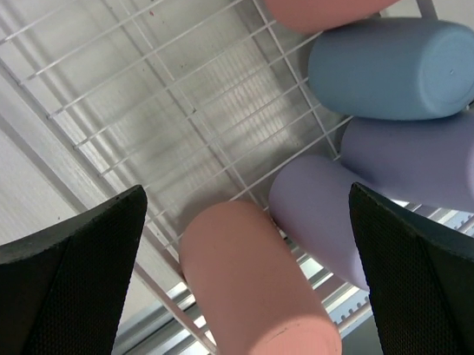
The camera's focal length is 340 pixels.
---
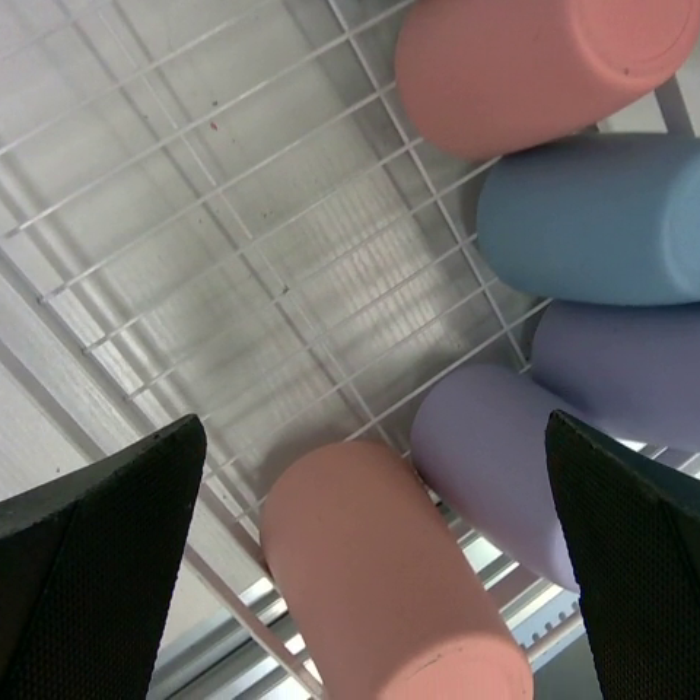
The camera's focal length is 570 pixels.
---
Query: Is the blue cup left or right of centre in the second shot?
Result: Right
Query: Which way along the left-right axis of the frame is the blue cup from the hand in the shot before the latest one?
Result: Right
